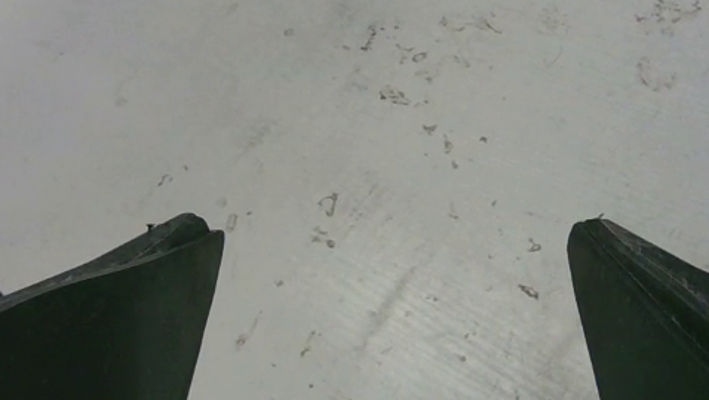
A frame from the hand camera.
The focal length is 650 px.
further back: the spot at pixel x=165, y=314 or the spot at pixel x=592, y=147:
the spot at pixel x=592, y=147
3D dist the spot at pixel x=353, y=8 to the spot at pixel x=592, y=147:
19.2 cm
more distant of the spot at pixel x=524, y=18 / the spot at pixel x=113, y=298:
the spot at pixel x=524, y=18
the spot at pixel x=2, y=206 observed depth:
44.4 cm
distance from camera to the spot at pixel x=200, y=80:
44.6 cm
